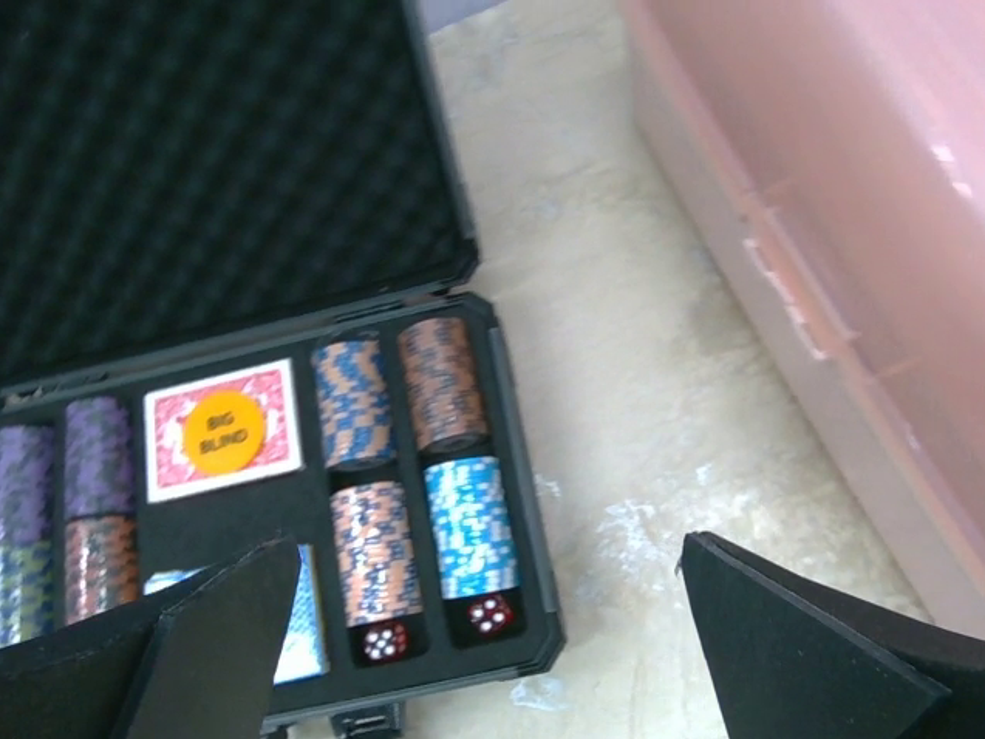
Operator: Does a 0.21 meters opening suffice to grasp the red deck at [181, 464] across its width? (yes/no)
Robot: Yes
Operator: Pick the farther one: the pink plastic box at [947, 279] or the red deck at [181, 464].
Robot: I'd go with the red deck.
